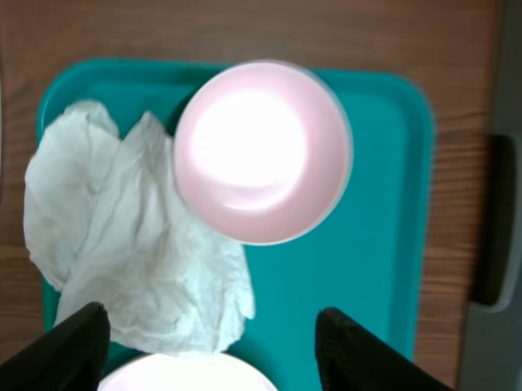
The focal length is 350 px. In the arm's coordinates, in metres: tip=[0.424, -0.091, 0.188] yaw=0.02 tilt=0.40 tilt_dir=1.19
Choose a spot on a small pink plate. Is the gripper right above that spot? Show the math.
Small pink plate: at (264, 144)
Going straight down, the gripper lands at: (177, 227)
Offset right in the picture ≈ 0.068 m
Offset up in the picture ≈ 0.059 m
Picture right, in the arm's axes = (cos(yaw), sin(yaw)) = (cos(0.02), sin(0.02)) = (1.000, 0.020)
Picture up, in the arm's axes = (-sin(yaw), cos(yaw)) = (-0.020, 1.000)
Move = offset right × picture right + offset up × picture up = 0.068 × (1.000, 0.020) + 0.059 × (-0.020, 1.000) = (0.067, 0.060) m
New position = tip + move = (0.424, -0.091) + (0.067, 0.060) = (0.491, -0.031) m
Distance to move = √(0.067² + 0.060²) = 0.090 m
Lined up (within 0.02 m)? 0.090 ≥ 0.02, so no
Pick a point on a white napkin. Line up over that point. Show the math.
White napkin: at (127, 253)
Going straight down, the gripper lands at: (177, 227)
Offset right in the picture ≈ -0.035 m
Offset up in the picture ≈ -0.022 m
Picture right, in the arm's axes = (cos(yaw), sin(yaw)) = (cos(0.02), sin(0.02)) = (1.000, 0.020)
Picture up, in the arm's axes = (-sin(yaw), cos(yaw)) = (-0.020, 1.000)
Move = offset right × picture right + offset up × picture up = -0.035 × (1.000, 0.020) + (-0.022) × (-0.020, 1.000) = (-0.035, -0.023) m
New position = tip + move = (0.424, -0.091) + (-0.035, -0.023) = (0.389, -0.114) m
Distance to move = √((-0.035)² + (-0.023)²) = 0.042 m
Lined up to begin with (within 0.02 m)? 0.042 ≥ 0.02, so no
